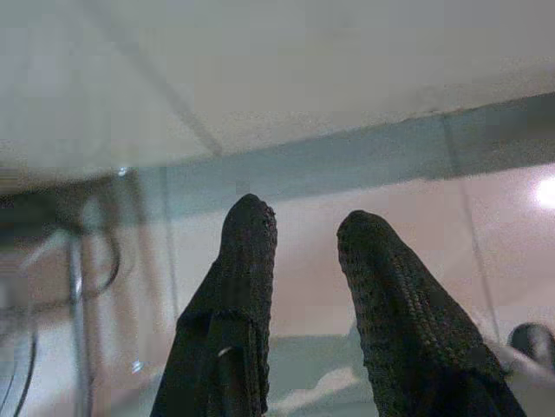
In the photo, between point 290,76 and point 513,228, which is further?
point 513,228

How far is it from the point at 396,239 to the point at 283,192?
1.878 feet

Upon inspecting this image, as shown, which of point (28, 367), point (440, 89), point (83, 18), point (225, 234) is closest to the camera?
point (225, 234)

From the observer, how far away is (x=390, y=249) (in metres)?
0.074

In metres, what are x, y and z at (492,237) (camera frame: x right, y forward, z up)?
(0.381, 0.613, -0.055)

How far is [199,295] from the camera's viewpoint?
6.8cm

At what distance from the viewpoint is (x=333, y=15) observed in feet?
0.963

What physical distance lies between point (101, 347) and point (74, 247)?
196 mm

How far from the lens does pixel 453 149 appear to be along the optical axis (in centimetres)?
64.3

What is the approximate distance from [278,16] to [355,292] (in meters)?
0.264

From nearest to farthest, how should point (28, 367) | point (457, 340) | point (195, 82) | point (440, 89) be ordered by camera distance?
point (457, 340), point (195, 82), point (440, 89), point (28, 367)

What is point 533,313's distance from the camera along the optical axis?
588 millimetres

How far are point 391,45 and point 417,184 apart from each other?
0.344 m

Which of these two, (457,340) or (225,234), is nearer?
(457,340)

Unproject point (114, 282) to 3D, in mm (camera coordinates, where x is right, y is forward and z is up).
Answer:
(-313, 653, -143)

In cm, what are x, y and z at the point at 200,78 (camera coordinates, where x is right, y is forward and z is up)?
(-8.1, 35.6, 13.2)

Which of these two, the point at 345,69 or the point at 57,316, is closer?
the point at 345,69

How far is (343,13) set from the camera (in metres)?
0.293

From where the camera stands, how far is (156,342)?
2.070 ft

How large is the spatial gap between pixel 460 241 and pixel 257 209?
624mm

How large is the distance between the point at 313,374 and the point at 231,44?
54.3cm

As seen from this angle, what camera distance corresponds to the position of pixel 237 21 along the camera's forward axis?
0.281m

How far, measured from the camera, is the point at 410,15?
309 millimetres
